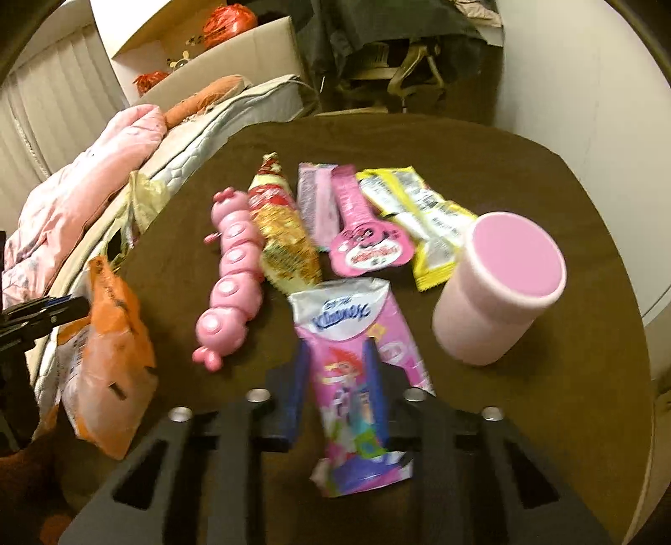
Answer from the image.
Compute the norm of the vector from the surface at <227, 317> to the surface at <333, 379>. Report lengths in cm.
6.8
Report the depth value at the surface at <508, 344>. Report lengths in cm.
10.2
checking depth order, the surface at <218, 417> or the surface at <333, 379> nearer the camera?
surface at <218, 417>
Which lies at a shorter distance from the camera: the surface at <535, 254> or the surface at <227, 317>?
surface at <535, 254>
